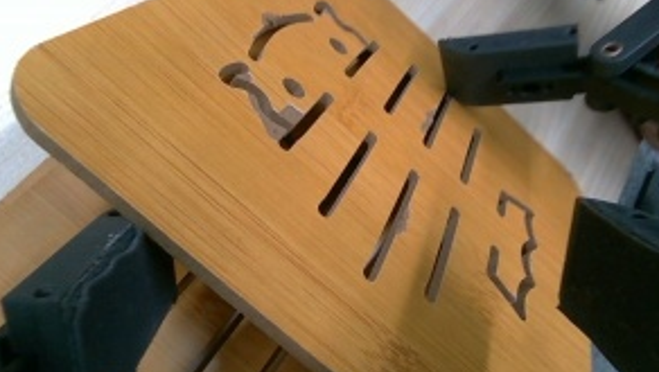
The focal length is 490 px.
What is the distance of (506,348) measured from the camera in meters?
0.113

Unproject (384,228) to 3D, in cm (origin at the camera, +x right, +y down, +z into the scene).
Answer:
(1.4, 1.1, 12.4)

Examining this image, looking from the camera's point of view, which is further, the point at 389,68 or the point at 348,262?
the point at 389,68

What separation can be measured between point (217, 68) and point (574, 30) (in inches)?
4.15

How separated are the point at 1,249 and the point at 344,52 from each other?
106 millimetres

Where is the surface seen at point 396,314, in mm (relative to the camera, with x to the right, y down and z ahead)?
(13, 26, 98)

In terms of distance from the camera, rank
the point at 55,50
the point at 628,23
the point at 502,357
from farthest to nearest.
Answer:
the point at 628,23 → the point at 502,357 → the point at 55,50

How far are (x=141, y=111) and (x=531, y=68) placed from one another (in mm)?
114

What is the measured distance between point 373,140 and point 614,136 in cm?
14.3

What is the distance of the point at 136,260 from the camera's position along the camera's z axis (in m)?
0.078

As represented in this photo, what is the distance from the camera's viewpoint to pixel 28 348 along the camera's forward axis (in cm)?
6.3

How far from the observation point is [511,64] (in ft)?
0.488

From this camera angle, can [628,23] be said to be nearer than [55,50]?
No

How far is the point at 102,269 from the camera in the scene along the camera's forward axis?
7.0cm

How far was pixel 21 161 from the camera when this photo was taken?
12.5 centimetres

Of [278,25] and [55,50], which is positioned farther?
[278,25]

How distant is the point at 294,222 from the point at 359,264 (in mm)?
16

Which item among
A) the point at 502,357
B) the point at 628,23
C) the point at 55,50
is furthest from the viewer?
the point at 628,23

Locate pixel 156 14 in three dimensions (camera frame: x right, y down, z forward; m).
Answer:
(-0.036, -0.035, 0.101)

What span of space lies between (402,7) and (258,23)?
0.082 m

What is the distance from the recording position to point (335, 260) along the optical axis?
9.6 cm

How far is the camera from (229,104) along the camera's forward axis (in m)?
0.100

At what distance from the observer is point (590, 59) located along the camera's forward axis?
136 mm
